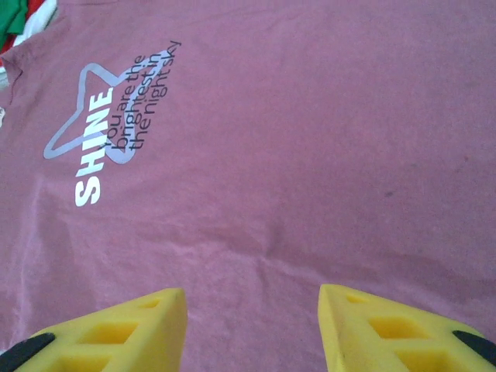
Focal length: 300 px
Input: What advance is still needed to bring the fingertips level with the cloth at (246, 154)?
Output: 16.0 centimetres
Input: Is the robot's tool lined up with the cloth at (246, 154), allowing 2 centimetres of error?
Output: yes
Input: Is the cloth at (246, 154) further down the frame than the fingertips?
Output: no
